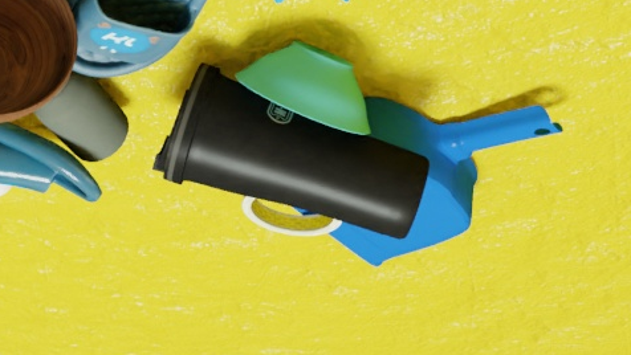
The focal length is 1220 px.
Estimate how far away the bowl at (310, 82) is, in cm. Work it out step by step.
Edges: (236, 73), (370, 128)
Actual size across the line of sight ≈ 12.1 cm
Size in pixels = √((370 − 236)² + (128 − 73)²) = 145 px
Distance from the camera = focal length × actual size / size in pixels = 1220 × 12.1 / 145 = 101.8 cm
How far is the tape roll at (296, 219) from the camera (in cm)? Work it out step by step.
Edges: (241, 203), (339, 227)
Actual size across the line of sight ≈ 9.4 cm
Size in pixels = √((339 − 241)² + (227 − 203)²) = 101 px
Distance from the camera = focal length × actual size / size in pixels = 1220 × 9.4 / 101 = 113.5 cm
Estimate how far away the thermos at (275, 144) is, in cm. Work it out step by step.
Edges: (176, 116), (415, 219)
Actual size across the line of sight ≈ 22.0 cm
Size in pixels = √((415 − 176)² + (219 − 116)²) = 260 px
Distance from the camera = focal length × actual size / size in pixels = 1220 × 22.0 / 260 = 103.2 cm
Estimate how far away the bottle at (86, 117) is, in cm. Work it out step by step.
Edges: (58, 92), (118, 149)
Actual size across the line of sight ≈ 7.3 cm
Size in pixels = √((118 − 58)² + (149 − 92)²) = 83 px
Distance from the camera = focal length × actual size / size in pixels = 1220 × 7.3 / 83 = 107.3 cm
